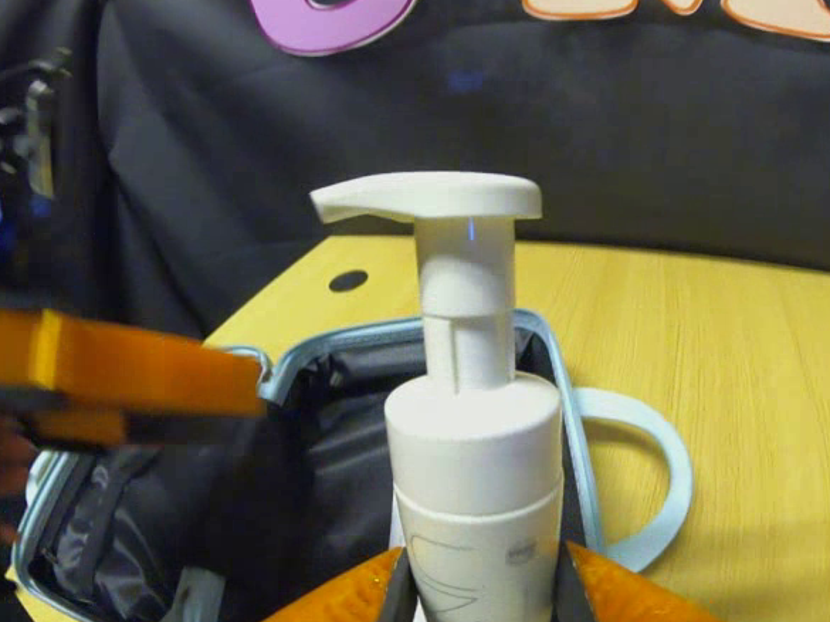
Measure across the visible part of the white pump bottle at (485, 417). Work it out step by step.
Real size ≈ 4.2 cm
Endpoints: (388, 441), (563, 398)
Size in the image = √((563 - 388)² + (441 - 398)²) = 180 px
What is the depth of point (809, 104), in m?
0.33
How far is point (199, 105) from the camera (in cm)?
53.2
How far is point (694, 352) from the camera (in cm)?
41.4
